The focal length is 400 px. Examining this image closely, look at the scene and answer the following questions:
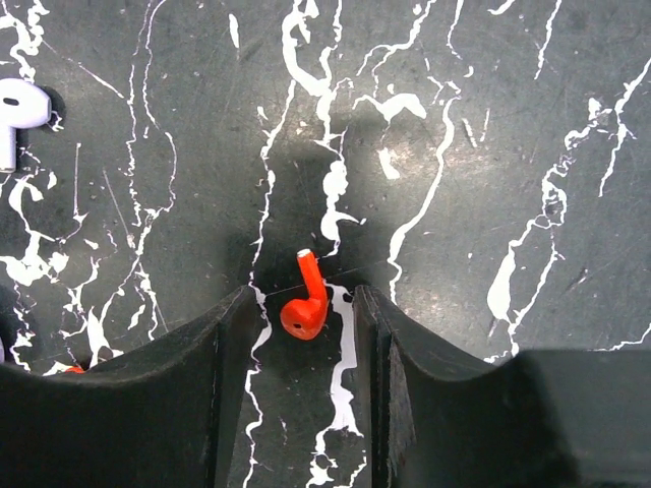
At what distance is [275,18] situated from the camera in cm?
13.3

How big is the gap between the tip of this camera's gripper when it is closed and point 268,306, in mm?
16

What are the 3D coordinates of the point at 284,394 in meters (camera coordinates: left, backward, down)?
(0.017, -0.163, 0.060)

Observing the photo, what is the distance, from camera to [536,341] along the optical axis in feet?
0.513

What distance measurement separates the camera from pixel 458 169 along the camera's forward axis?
0.468 feet

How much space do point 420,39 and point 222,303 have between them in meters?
0.108

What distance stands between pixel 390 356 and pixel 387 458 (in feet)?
0.079

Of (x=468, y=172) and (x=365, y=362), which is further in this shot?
(x=468, y=172)

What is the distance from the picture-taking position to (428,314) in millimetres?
154

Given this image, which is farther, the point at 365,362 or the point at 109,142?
the point at 109,142

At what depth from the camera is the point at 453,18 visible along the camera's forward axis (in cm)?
13.2

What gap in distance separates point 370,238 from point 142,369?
3.77 inches

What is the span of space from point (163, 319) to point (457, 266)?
115mm

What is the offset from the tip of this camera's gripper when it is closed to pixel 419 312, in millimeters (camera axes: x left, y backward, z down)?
(-44, -5, 8)

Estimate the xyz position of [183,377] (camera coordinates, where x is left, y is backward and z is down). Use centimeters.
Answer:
(2.5, -7.0, 2.3)

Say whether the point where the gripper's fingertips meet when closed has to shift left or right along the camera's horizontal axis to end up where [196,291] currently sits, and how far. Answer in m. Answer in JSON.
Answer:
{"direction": "left", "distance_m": 0.042}

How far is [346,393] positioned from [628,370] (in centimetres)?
13.9

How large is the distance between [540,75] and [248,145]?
0.104 metres

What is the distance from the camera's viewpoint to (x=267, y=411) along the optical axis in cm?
16.4

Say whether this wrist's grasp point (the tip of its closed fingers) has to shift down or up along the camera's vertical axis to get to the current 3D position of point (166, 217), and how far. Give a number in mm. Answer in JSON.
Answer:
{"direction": "up", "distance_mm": 28}

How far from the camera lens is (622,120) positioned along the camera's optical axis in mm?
138

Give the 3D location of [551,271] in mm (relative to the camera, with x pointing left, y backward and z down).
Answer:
(-85, -150, 9)

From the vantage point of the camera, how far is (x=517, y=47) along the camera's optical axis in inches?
5.27

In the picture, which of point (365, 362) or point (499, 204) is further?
point (499, 204)

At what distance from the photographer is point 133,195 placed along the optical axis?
0.479ft
